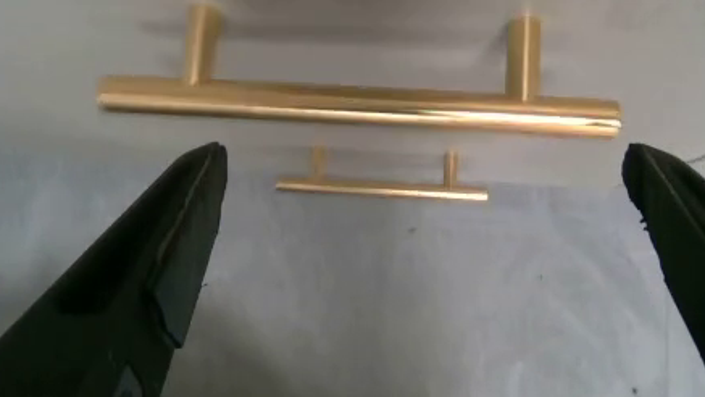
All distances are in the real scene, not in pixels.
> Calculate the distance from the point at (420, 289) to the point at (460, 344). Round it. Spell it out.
seven centimetres
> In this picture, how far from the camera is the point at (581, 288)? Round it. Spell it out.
fifty-four centimetres
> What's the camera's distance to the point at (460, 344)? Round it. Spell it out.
fifty-five centimetres
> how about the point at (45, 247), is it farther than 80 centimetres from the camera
no
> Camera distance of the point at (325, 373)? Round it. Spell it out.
fifty-six centimetres
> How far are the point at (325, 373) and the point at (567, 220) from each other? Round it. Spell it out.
thirty centimetres
